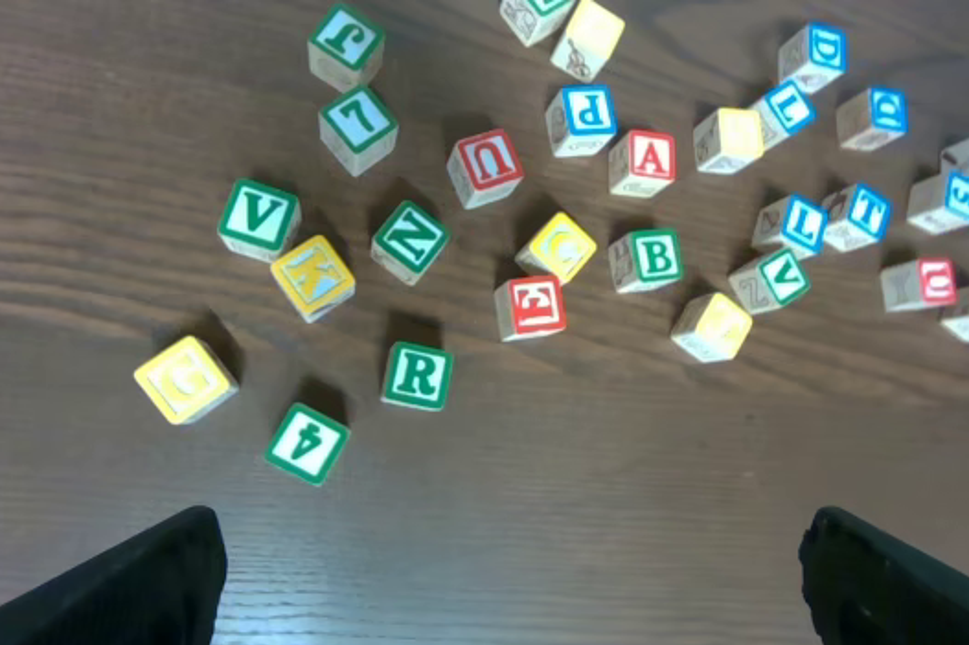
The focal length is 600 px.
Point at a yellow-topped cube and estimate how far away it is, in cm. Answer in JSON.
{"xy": [559, 250], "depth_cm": 32.8}
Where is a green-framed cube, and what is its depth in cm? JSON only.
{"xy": [260, 217], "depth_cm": 28.7}
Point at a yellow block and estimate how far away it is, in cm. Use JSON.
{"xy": [186, 383], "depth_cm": 26.9}
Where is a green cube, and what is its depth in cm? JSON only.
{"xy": [420, 368], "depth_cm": 29.9}
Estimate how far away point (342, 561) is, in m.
0.305
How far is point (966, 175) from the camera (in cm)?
43.1
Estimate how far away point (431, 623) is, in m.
0.312
